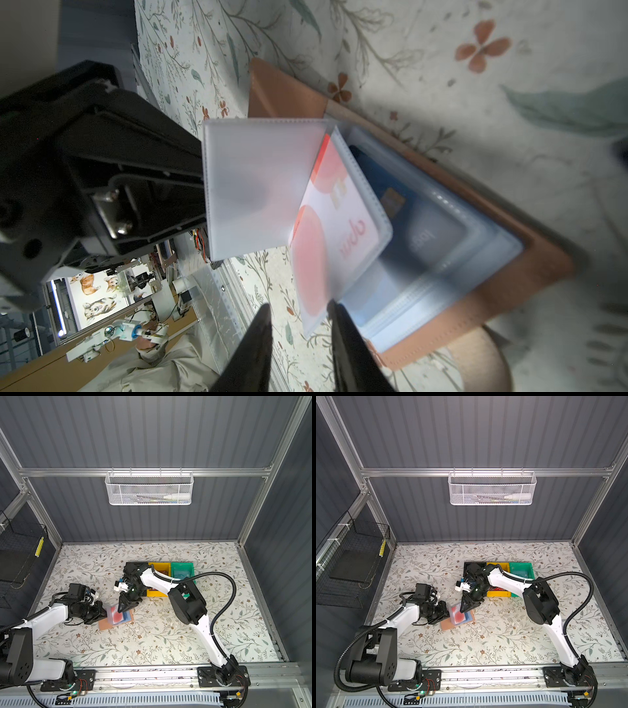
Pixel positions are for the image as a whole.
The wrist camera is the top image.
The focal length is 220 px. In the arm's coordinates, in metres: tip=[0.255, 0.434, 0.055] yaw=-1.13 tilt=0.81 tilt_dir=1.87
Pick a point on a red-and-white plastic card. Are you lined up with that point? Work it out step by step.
Red-and-white plastic card: at (346, 224)
Going straight down, the gripper lands at: (322, 303)
Gap right in the image ≈ 0.009 m
Gap up in the image ≈ 0.042 m
Image right, in the arm's axes = (cos(yaw), sin(yaw)) = (cos(-1.13), sin(-1.13)) = (0.427, -0.904)
Image up, in the arm's axes = (-sin(yaw), cos(yaw)) = (0.904, 0.427)
Move = gap right · image right + gap up · image up = 0.009 · (0.427, -0.904) + 0.042 · (0.904, 0.427) = (0.042, 0.010) m
Goal = tip + move = (0.255, 0.434) + (0.042, 0.010) = (0.297, 0.444) m
Length of the move = √(0.042² + 0.010²) = 0.043 m
Lined up (within 0.02 m)? 0.043 ≥ 0.02, so no
